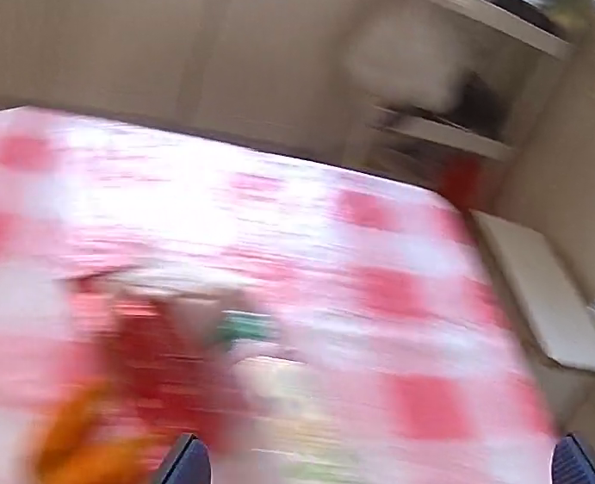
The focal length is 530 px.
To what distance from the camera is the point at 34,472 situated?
22.7 centimetres

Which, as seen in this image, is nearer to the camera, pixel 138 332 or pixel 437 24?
pixel 138 332

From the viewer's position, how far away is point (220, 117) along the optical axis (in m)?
1.291

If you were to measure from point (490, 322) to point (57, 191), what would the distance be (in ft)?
1.281

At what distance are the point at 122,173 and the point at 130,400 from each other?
0.772 feet

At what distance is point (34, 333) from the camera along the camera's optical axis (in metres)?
0.299

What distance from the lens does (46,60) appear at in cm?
113.9

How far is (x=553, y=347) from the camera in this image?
73.7 centimetres

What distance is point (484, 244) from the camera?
0.953 metres

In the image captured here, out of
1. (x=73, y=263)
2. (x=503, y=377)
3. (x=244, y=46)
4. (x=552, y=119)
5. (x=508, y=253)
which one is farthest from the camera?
(x=244, y=46)

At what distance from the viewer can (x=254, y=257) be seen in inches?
16.59

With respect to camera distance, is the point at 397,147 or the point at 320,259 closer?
the point at 320,259

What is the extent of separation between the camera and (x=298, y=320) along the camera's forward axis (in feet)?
1.251

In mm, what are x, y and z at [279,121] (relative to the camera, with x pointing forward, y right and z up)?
(1305, -50, 300)

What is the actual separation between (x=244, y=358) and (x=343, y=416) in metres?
0.094

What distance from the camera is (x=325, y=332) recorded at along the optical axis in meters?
0.378

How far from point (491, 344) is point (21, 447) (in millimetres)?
362

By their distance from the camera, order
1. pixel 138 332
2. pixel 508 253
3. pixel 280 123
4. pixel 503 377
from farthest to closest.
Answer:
pixel 280 123, pixel 508 253, pixel 503 377, pixel 138 332

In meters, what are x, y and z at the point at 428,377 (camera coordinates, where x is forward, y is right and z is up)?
(0.370, 0.095, -0.099)

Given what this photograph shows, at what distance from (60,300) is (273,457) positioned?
191mm

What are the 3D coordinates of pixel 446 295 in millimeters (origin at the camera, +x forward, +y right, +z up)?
(456, 132, -47)

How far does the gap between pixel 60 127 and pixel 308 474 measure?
417mm

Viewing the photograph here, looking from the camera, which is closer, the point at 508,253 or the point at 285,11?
the point at 508,253
